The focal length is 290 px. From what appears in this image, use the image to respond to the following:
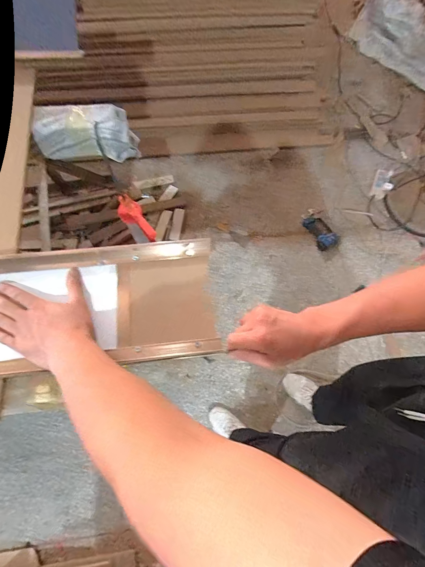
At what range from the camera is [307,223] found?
62.41 inches

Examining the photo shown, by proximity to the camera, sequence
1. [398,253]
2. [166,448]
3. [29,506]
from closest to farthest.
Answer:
[166,448] < [29,506] < [398,253]

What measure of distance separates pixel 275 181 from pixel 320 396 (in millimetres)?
1154

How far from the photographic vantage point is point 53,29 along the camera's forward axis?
1360 millimetres

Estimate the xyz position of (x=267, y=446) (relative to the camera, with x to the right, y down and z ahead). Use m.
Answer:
(0.174, 0.520, 0.932)

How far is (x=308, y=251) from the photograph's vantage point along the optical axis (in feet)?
5.05

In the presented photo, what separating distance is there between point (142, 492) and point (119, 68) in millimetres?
1889

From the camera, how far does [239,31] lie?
5.233 feet

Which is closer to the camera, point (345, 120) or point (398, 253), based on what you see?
point (398, 253)

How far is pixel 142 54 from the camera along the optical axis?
152.5cm

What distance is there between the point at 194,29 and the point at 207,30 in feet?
0.22

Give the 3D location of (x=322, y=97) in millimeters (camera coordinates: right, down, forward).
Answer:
(697, -1177, 1853)

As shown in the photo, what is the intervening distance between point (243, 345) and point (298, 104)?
6.089 feet

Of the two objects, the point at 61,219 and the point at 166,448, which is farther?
the point at 61,219

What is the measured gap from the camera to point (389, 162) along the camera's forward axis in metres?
1.77

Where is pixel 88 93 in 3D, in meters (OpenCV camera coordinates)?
(-0.657, -1.007, 1.552)

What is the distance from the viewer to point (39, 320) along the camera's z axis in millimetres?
411

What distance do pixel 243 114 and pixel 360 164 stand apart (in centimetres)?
76.0

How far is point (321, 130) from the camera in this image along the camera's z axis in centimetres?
180.6

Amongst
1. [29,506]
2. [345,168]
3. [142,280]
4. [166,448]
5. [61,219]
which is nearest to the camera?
[166,448]

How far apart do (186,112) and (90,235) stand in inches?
35.91

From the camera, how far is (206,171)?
1687 mm

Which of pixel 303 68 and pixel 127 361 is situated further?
pixel 303 68
